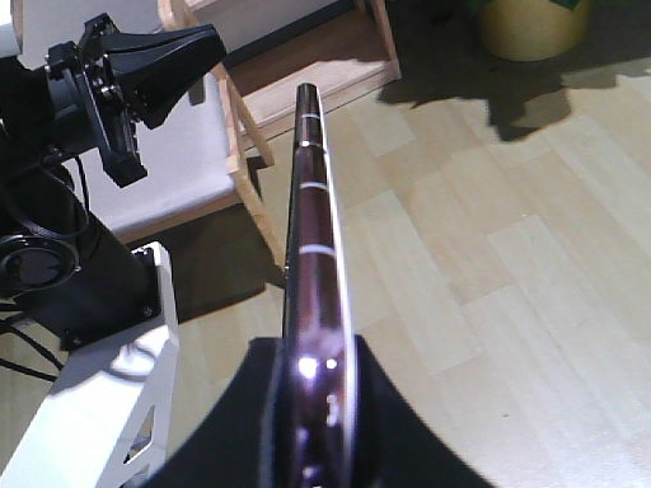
From the lens, the phone at x=313, y=223 is about 0.13 metres away.
From the lens, the pale wooden shelf at x=313, y=66 is about 1.86 metres away.
From the lens, pixel x=260, y=71 is about 1.93 metres away.
From the lens, pixel x=478, y=165 is about 1.54 metres away.
From the lens, pixel x=169, y=317 is about 0.56 metres away.
